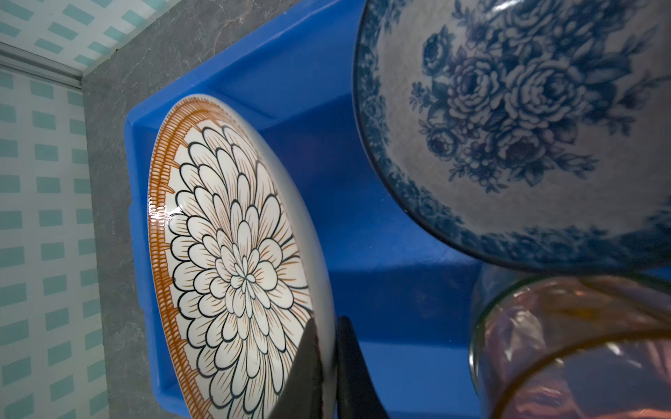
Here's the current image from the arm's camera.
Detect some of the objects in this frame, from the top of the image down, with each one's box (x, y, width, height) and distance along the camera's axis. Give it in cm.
- blue floral plate: [353, 0, 318, 273], 10.4 cm
- blue plastic tray: [125, 0, 355, 418], 20.1 cm

